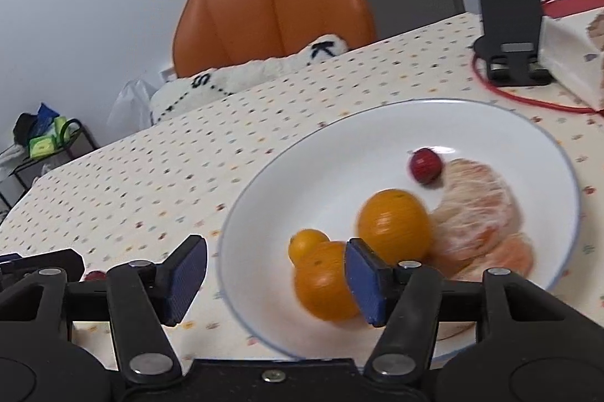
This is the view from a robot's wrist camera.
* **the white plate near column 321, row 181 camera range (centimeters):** 28.9
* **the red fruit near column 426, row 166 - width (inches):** 0.9
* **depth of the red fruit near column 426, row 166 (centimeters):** 24.8
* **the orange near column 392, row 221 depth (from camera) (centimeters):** 17.5
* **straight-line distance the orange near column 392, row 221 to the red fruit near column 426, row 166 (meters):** 0.087
